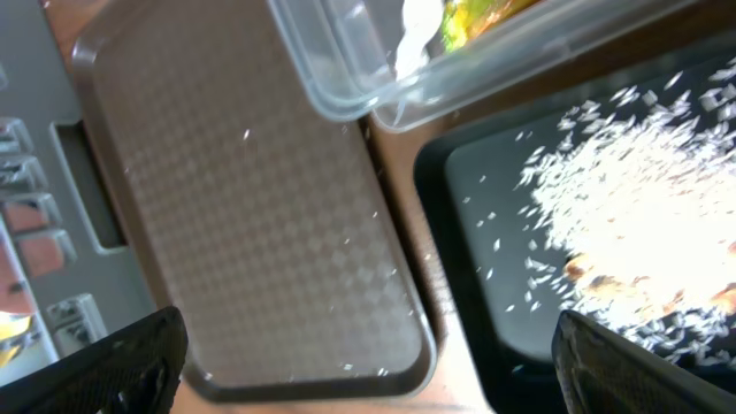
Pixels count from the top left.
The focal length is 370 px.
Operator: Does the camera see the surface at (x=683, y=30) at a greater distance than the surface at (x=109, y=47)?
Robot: Nope.
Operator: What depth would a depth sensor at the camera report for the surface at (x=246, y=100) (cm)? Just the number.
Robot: 30.7
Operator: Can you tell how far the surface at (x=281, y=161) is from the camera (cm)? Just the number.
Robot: 30.4
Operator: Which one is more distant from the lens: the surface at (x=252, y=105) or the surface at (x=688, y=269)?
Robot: surface at (x=252, y=105)
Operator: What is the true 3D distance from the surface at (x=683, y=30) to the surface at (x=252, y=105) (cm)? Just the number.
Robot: 27.7
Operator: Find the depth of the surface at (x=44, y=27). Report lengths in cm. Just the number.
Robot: 40.5
